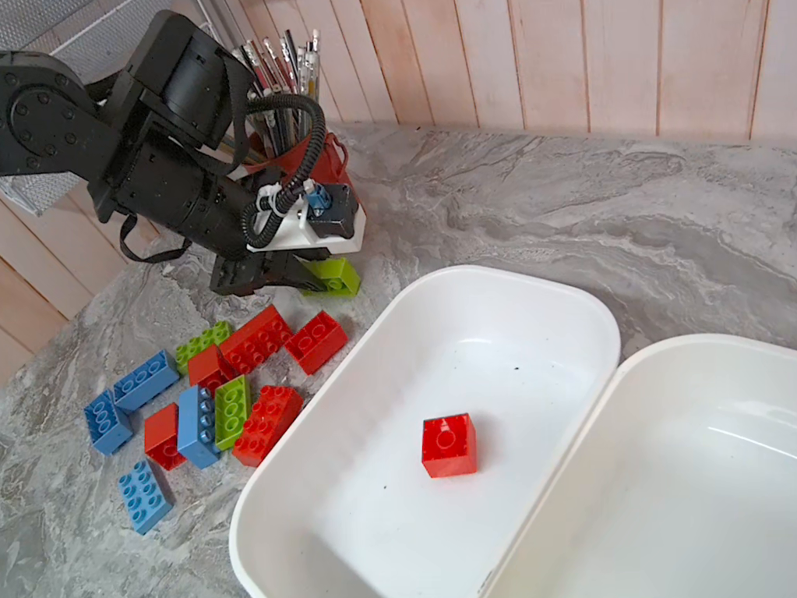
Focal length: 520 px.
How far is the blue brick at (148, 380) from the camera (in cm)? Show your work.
Physical size ≈ 6.5 cm
Edges: (115, 404), (170, 365)
Size in pixels = √((170 − 115)² + (404 − 365)²) = 67 px
Depth = focal length × physical size / size in pixels = 520 × 6.5 / 67 = 50.4 cm
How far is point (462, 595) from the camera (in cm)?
30.2
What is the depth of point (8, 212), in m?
0.694
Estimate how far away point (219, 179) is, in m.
0.405
